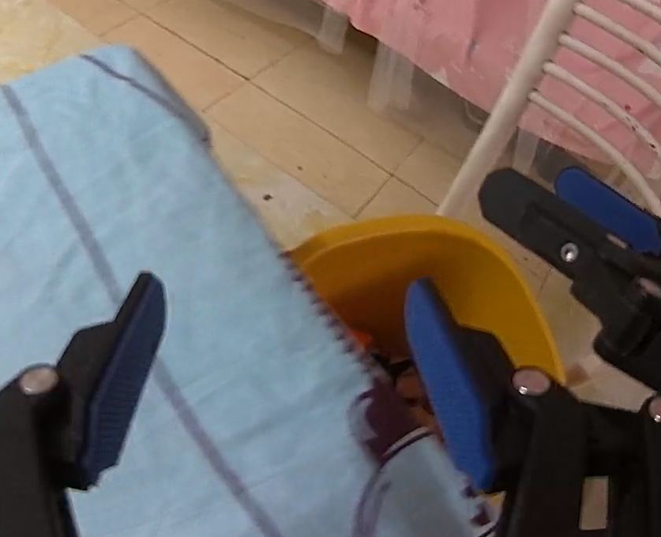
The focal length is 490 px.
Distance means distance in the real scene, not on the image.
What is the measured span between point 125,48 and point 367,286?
283 millimetres

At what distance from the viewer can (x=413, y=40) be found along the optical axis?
1.119m

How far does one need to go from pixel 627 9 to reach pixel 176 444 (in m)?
1.188

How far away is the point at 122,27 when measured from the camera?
1.338m

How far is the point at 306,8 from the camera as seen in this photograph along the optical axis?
143.6cm

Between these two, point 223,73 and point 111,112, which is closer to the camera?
point 111,112

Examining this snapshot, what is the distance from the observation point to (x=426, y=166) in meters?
1.305

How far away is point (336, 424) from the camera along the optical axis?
19.1 cm

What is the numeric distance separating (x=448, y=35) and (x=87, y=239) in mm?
1101

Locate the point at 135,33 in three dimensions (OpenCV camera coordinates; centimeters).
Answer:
(-62.4, -73.7, 133.4)

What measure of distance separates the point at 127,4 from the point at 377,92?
37.12 inches

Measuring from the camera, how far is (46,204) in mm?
206

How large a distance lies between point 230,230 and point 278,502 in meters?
0.124

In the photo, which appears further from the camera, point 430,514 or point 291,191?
point 291,191

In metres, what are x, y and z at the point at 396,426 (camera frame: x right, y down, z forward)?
(0.028, 0.067, 0.197)

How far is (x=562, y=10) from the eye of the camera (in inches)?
15.12

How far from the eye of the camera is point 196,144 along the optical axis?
24.3 centimetres

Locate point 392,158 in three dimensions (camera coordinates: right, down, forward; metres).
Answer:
(0.172, -0.296, 1.294)

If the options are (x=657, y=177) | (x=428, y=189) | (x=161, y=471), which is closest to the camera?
(x=161, y=471)

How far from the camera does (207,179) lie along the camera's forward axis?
23.3cm

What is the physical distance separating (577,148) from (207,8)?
1264 millimetres

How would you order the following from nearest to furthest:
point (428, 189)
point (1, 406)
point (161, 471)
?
point (1, 406) → point (161, 471) → point (428, 189)
